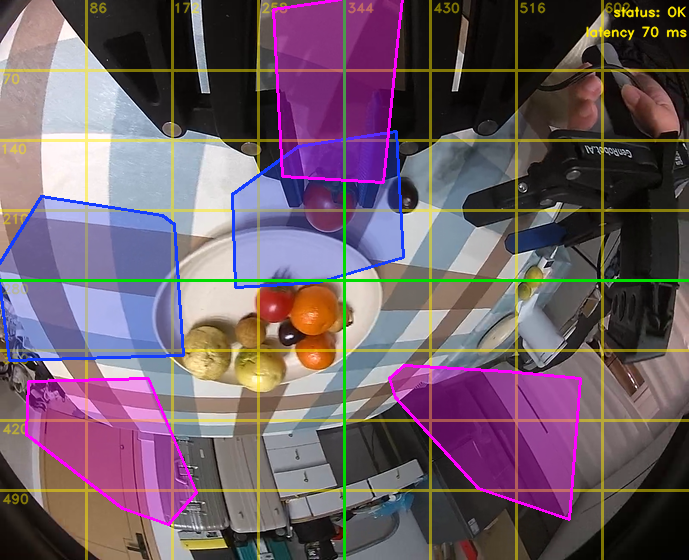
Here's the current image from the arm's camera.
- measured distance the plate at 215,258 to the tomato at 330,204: 10.8 centimeters
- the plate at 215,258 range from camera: 18.0 centimeters
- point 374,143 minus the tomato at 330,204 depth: -3.7 centimeters
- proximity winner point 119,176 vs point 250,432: point 119,176
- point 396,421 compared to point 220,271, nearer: point 220,271
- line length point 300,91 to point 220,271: 13.9 centimeters
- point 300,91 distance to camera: 13.2 centimeters
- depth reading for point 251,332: 21.0 centimeters
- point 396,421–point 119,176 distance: 219.9 centimeters
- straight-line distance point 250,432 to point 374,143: 55.3 centimeters
